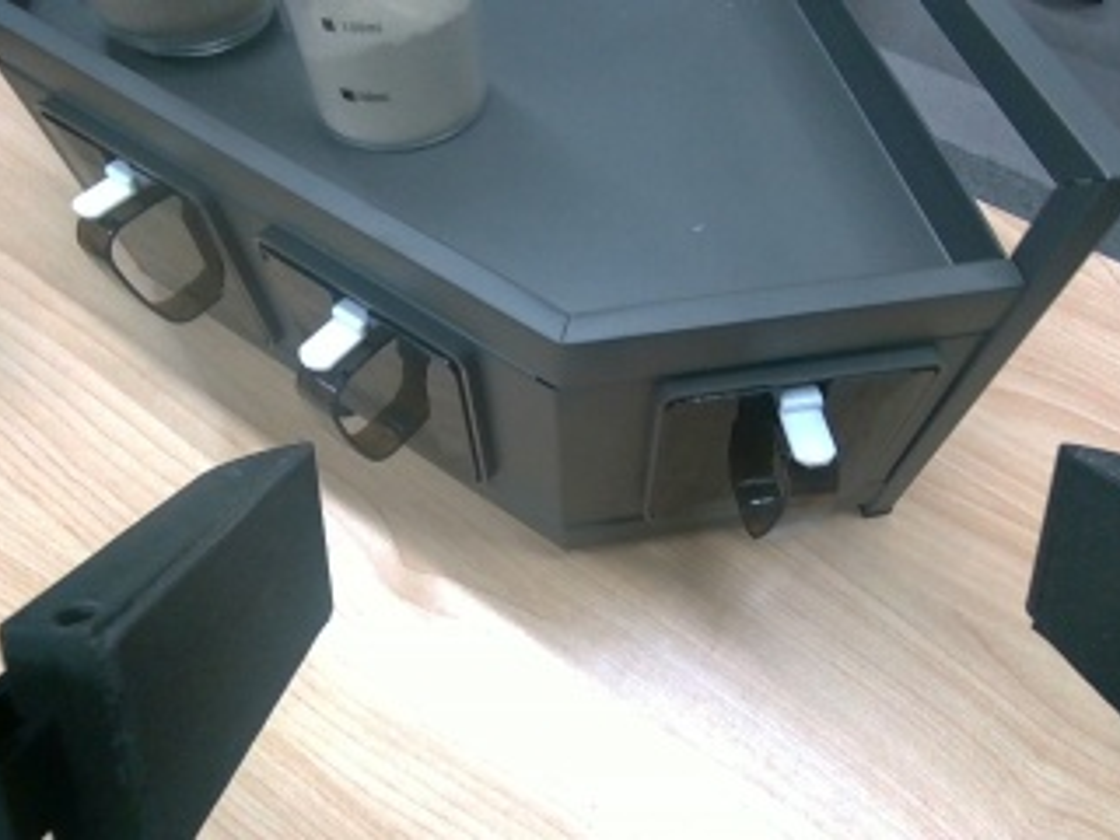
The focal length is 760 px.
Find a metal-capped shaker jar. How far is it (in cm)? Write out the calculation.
Pixel: (386, 50)
Endpoints: (309, 75), (481, 75)
Apparent size = 481 - 309 = 172 px
True size ≈ 4.9 cm
Depth = focal length * true size / apparent size = 760 * 4.9 / 172 = 21.7 cm
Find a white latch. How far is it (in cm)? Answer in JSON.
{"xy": [799, 400], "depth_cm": 20.3}
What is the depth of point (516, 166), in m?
0.234
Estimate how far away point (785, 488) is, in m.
0.208
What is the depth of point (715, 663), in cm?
26.5
